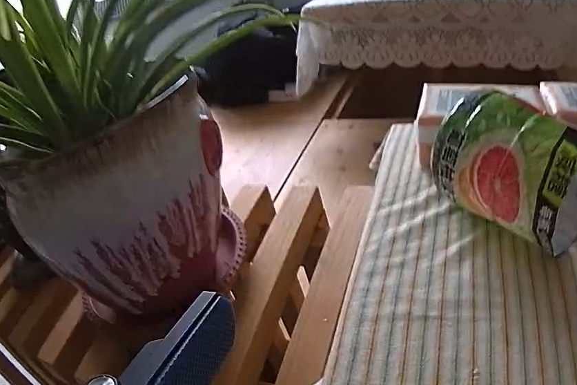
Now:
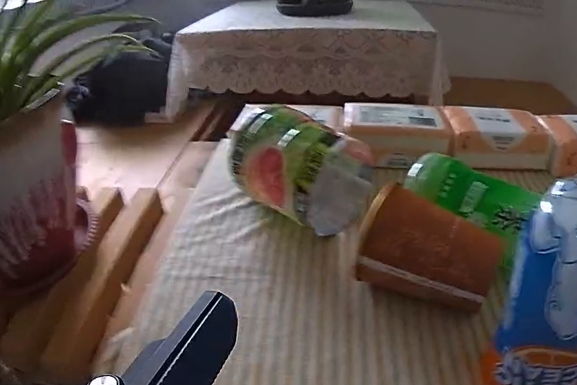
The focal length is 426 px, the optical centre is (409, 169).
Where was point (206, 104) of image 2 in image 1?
[335, 80]
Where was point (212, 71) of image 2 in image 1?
[346, 45]
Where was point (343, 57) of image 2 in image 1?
[488, 27]
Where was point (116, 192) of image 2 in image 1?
[263, 192]
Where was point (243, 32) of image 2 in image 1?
[378, 3]
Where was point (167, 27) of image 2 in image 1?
[285, 3]
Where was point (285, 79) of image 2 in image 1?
[426, 51]
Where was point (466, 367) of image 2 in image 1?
out of view
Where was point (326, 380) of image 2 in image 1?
out of view
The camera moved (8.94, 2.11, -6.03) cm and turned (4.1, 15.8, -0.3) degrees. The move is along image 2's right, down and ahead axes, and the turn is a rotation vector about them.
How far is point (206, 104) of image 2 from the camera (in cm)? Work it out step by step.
In image 1: (335, 80)
Lens distortion: too large to triangulate
Depth ≈ 136.3 cm
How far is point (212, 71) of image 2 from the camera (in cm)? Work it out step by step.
In image 1: (346, 45)
Lens distortion: too large to triangulate
Depth ≈ 103.9 cm
